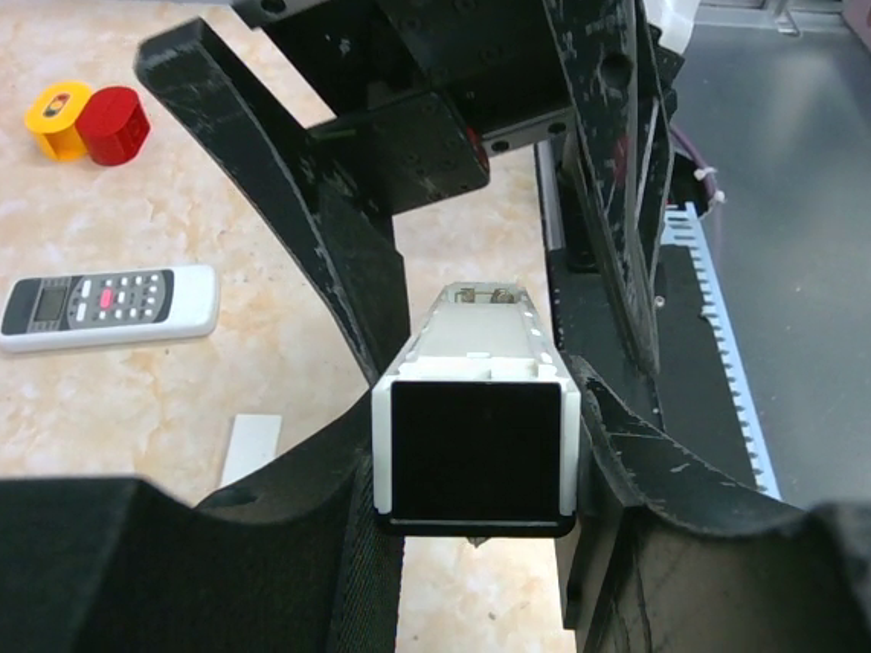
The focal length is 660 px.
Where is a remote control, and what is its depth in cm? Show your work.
Pixel: (113, 308)
Opposite edges: (3, 317), (217, 300)
Size in pixels = sqrt((217 - 3)^2 + (317 - 300)^2) = 215 px
Physical size ≈ 13.4 cm
Distance from the camera = focal length * physical size / size in pixels = 660 * 13.4 / 215 = 41.1 cm
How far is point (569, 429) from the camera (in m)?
0.093
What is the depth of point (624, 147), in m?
0.158
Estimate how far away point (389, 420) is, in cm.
9.3
